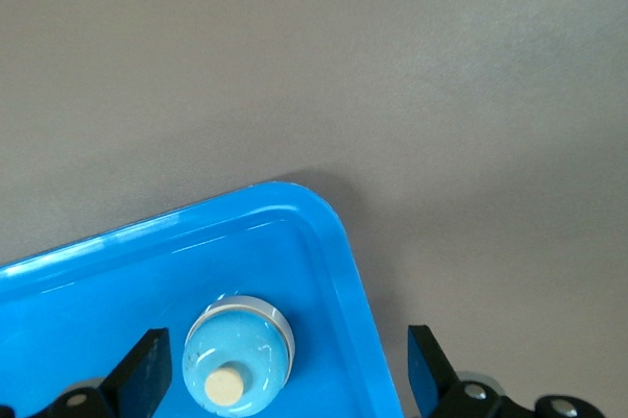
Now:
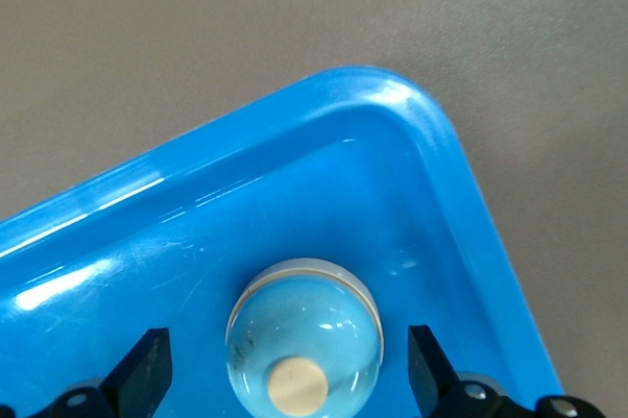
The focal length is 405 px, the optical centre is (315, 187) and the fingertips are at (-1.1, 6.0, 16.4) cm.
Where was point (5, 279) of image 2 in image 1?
[34, 288]
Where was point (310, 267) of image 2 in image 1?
[246, 304]
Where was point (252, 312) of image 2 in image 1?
[203, 332]
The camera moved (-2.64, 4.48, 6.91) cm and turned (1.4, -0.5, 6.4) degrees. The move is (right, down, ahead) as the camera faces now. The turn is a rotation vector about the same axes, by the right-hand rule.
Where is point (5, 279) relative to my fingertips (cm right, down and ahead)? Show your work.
Match in image 1: (34, 288)
Lens distortion: small
Without the rotation = (34, 288) rotated by (-1.4, 0.5, -6.4) degrees = (51, 329)
Parallax in y = 329 − 279 = 50 px
Pixels from centre = 329 − 187 = 142 px
Depth = (focal length × move down − pixels from centre × move ahead) / parallax = (405 × 4.48 − 142 × 6.91) / 50 = (1814.4 − 981.22) / 50 = 833.18 / 50 = 16.7 cm
Right of the camera ≈ -13.0 cm
Down from the camera ≈ 3.9 cm
Offset = (right, down, depth) − fingertips = (-13.0, 3.9, 16.7) − (-1.1, 6.0, 16.4) = (-11.9, -2.1, 0.3) cm
Between the fingers? no
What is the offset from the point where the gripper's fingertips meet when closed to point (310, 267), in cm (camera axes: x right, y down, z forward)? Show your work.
Match in image 1: (246, 304)
Lens distortion: small
Without the rotation = (246, 304) rotated by (-1.4, 0.5, -6.4) degrees = (263, 321)
Parallax in y = 321 − 267 = 54 px
Pixels from centre = 321 − 187 = 134 px
Depth = (focal length × move down − pixels from centre × move ahead) / parallax = (405 × 4.48 − 134 × 6.91) / 54 = (1814.4 − 925.94) / 54 = 888.46 / 54 = 16.5 cm
Right of the camera = (x − centre x) × depth / focal length = (310 − 315) × 16.5 / 405 = -0.2 cm
Down from the camera = (y − centre y) × depth / focal length = (267 − 187) × 16.5 / 405 = 3.3 cm
Offset = (right, down, depth) − fingertips = (-0.2, 3.3, 16.5) − (-1.1, 6.0, 16.4) = (0.9, -2.7, 0.1) cm
Between the fingers? no
